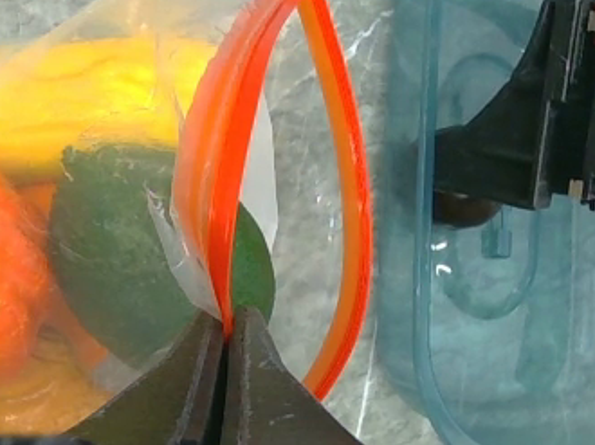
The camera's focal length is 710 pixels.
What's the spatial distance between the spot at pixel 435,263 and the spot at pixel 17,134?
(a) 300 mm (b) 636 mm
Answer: a
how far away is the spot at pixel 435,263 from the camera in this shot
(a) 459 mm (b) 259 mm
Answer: a
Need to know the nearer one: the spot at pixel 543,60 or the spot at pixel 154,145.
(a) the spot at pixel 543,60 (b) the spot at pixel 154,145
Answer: b
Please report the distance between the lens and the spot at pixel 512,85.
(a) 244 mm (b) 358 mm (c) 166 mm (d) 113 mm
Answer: b
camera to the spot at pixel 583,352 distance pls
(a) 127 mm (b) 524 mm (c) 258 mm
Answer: b
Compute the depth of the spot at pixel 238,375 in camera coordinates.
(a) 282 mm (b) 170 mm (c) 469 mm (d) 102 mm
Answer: d
